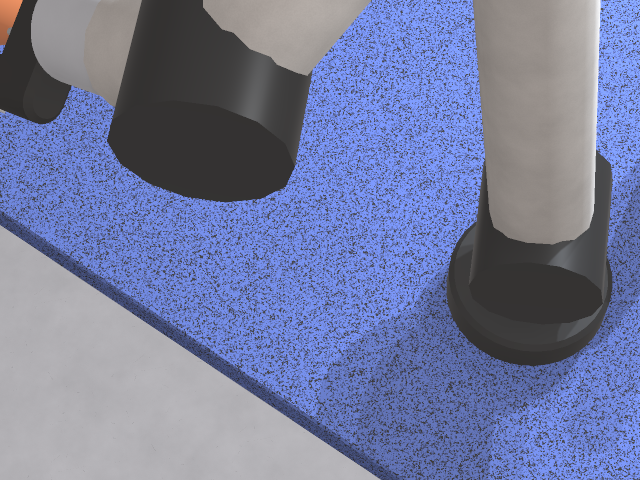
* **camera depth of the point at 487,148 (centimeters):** 109.5
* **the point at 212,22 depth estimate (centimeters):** 82.1
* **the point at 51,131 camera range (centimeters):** 138.3
